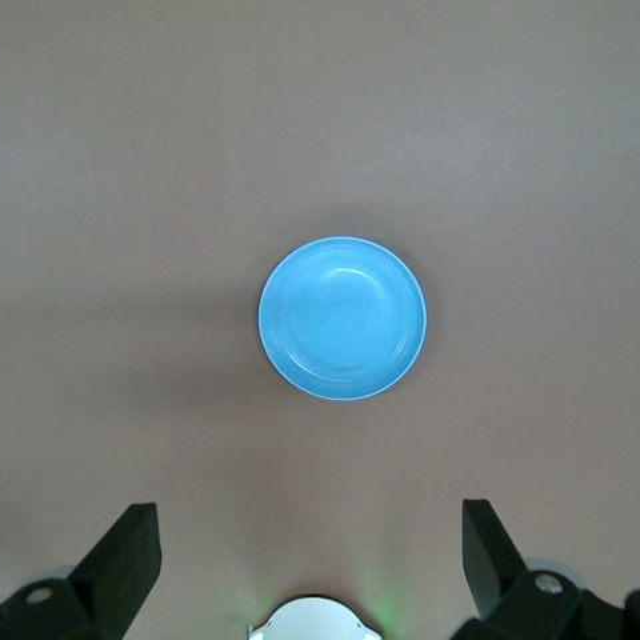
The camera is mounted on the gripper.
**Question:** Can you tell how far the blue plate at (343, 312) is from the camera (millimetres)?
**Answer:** 627

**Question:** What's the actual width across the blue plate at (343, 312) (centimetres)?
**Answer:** 19.7

